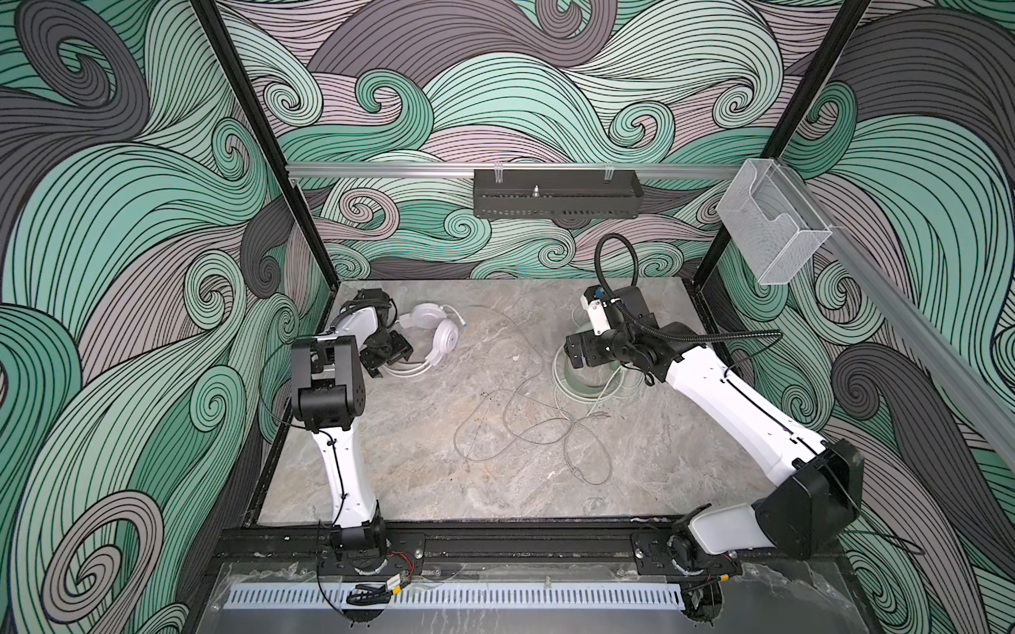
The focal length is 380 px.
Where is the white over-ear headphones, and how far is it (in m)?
(427, 316), 1.069 m
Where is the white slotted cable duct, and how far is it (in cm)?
(476, 595), 70.8 cm
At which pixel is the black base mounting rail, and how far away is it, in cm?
(255, 542), 77.7 cm
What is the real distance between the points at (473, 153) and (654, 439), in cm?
82.9
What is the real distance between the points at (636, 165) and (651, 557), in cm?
88.8
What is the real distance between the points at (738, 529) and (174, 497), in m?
0.911
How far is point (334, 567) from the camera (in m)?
0.732
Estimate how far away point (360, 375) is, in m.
0.611
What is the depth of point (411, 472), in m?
0.856
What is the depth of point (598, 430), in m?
0.923
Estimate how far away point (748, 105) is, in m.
0.884
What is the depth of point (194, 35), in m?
0.718
